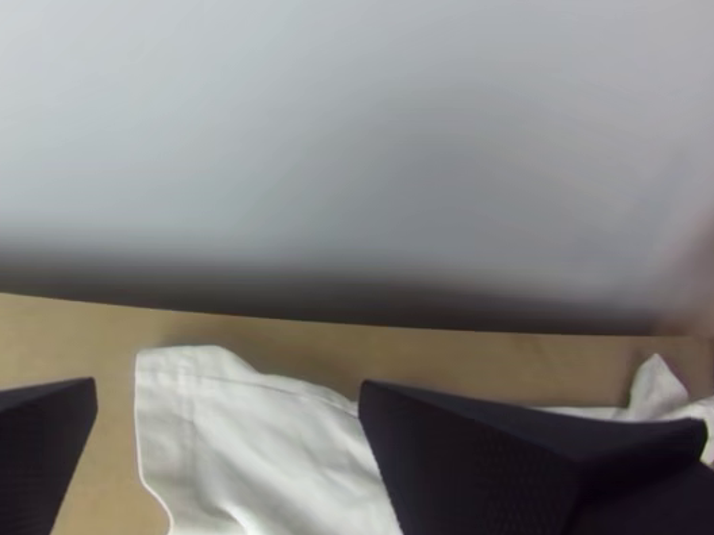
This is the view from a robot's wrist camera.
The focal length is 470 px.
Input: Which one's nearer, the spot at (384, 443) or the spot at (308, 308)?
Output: the spot at (384, 443)
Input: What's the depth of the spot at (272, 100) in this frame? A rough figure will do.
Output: ~30 centimetres
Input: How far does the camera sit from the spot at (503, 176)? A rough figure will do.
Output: ~41 centimetres
